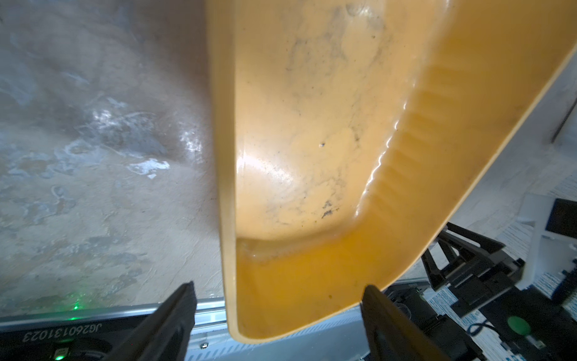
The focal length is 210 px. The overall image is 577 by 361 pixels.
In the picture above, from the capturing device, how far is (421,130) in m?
0.16

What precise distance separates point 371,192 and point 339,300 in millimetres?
95

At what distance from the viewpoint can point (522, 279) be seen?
0.794 ft

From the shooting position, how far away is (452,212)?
0.495 ft

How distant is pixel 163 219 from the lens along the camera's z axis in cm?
14.0

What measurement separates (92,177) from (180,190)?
0.04 meters

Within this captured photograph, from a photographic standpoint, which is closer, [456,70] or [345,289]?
[456,70]

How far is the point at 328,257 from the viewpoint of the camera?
0.21m

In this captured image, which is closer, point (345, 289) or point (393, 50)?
point (393, 50)

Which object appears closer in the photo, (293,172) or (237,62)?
(237,62)

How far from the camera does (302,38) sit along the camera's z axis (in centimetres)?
10.9

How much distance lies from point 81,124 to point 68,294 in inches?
4.91

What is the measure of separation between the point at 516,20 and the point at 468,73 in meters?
0.03

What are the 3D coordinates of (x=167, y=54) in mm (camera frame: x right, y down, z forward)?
(-55, -54, 94)

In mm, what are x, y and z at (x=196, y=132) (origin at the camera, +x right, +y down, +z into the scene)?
(-52, -26, 117)

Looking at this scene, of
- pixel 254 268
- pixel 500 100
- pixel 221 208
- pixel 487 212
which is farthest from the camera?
pixel 487 212

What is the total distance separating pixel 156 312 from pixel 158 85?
9.1 cm

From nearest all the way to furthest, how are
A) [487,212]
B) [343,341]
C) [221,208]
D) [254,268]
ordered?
[221,208], [254,268], [487,212], [343,341]

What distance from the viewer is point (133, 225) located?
0.13 metres

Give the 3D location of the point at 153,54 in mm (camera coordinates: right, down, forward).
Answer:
(-60, -53, 91)

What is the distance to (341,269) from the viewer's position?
0.662 ft

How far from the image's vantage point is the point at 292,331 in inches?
6.35

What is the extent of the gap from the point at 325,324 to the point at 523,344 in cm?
26.6
